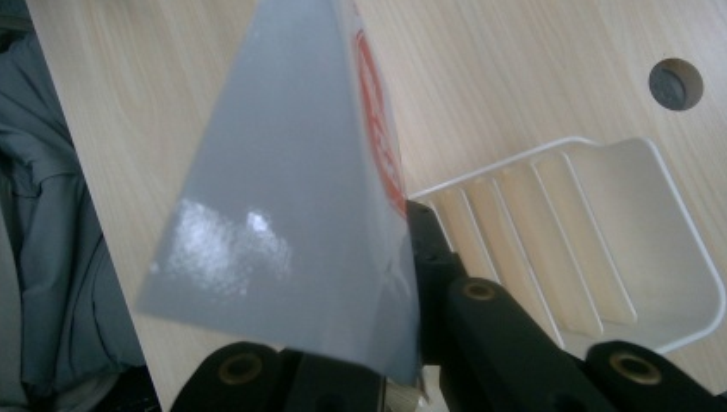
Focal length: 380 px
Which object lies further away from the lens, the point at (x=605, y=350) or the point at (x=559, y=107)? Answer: The point at (x=559, y=107)
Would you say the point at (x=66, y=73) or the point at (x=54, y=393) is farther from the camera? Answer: The point at (x=54, y=393)
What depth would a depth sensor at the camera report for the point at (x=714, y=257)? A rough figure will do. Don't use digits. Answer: Thirteen inches
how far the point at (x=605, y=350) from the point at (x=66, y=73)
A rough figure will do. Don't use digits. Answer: Seventeen inches
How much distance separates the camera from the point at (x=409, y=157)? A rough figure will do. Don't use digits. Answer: Thirteen inches
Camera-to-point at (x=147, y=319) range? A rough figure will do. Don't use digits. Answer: Twelve inches
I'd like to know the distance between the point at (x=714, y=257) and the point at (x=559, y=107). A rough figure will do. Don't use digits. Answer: Seven inches
